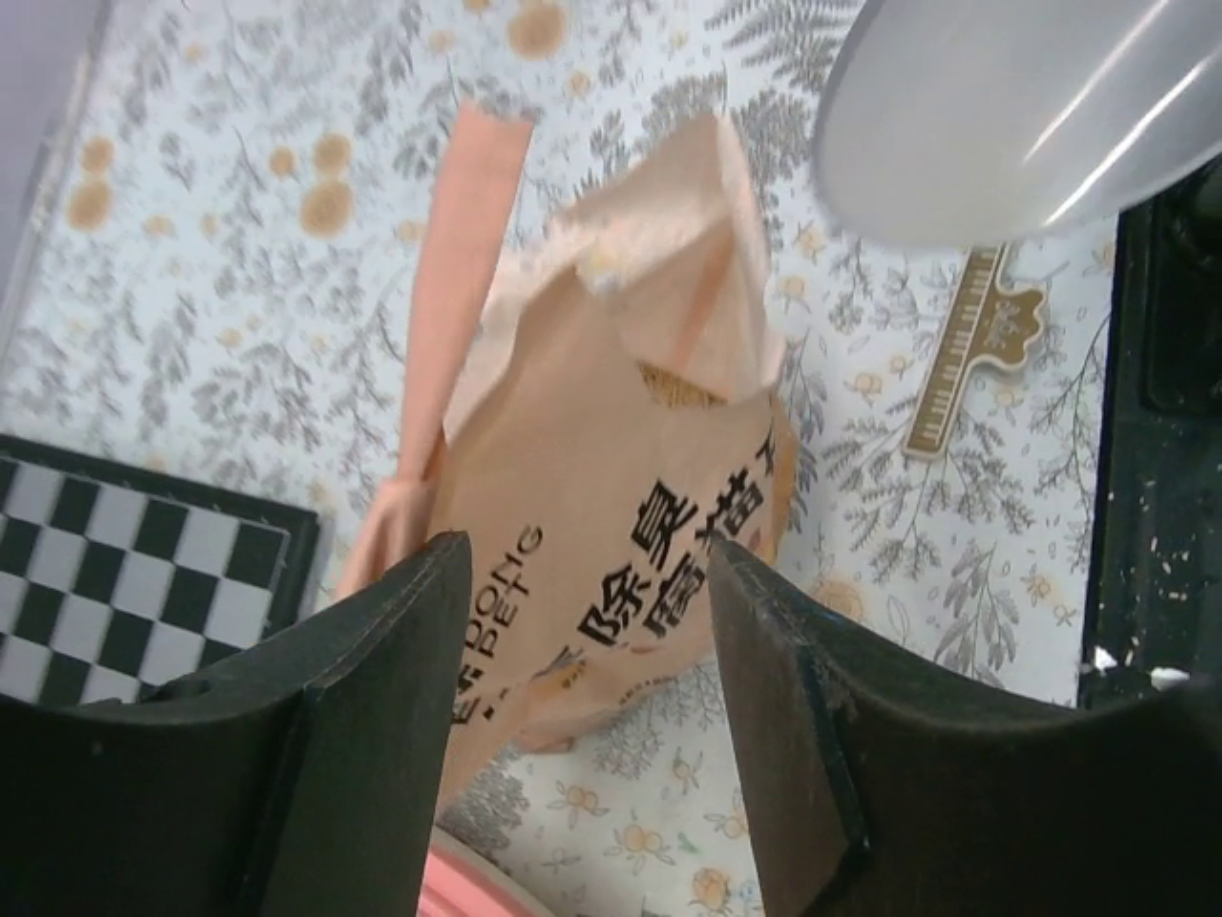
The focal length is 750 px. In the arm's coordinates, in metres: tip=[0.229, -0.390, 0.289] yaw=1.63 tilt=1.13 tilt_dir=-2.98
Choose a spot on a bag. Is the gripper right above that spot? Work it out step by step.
Bag: at (596, 428)
Where the gripper would land: (647, 585)
Offset right in the picture ≈ -0.004 m
Offset up in the picture ≈ 0.033 m
Picture right, in the arm's axes = (cos(yaw), sin(yaw)) = (cos(1.63), sin(1.63)) = (-0.059, 0.998)
Picture up, in the arm's axes = (-sin(yaw), cos(yaw)) = (-0.998, -0.059)
Move = offset right * picture right + offset up * picture up = -0.004 * (-0.059, 0.998) + 0.033 * (-0.998, -0.059) = (-0.033, -0.006) m
Target = tip + move = (0.229, -0.390) + (-0.033, -0.006) = (0.196, -0.396) m
Distance to move = sqrt((-0.033)^2 + (-0.006)^2) = 0.034 m
Lined up (within 0.02 m)? 0.034 >= 0.02, so no
